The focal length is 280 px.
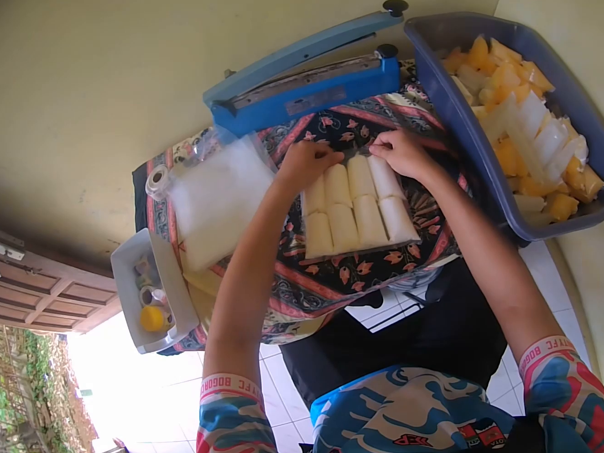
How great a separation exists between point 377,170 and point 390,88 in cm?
21.6

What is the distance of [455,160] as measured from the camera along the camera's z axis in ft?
1.55

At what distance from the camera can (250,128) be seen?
552 mm

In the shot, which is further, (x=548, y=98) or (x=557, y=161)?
(x=548, y=98)

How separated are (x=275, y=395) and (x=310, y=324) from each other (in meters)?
0.74

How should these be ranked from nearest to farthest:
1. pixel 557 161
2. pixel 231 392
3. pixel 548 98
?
1. pixel 231 392
2. pixel 557 161
3. pixel 548 98

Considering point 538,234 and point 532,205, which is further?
point 532,205

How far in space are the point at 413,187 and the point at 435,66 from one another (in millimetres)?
224

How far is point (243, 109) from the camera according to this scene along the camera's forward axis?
511 mm

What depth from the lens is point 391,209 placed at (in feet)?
1.43

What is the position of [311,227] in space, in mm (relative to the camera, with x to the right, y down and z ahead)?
(15, 2, 466)

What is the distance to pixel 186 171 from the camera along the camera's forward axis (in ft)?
1.83

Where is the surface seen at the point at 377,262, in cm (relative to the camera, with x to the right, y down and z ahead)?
(12.2, 6.0, 44.6)

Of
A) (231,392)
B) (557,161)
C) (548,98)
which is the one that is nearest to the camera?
(231,392)

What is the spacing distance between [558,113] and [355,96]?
0.48 metres

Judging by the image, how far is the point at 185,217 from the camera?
0.54 metres

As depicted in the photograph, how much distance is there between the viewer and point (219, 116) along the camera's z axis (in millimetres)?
509

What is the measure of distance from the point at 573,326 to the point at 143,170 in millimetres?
1392

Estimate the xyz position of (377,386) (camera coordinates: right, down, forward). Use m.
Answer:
(0.111, 0.259, 0.385)

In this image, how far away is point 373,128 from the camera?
52.8cm

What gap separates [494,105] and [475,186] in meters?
0.18

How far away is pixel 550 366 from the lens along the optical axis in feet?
0.61

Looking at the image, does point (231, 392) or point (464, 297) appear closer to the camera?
point (231, 392)
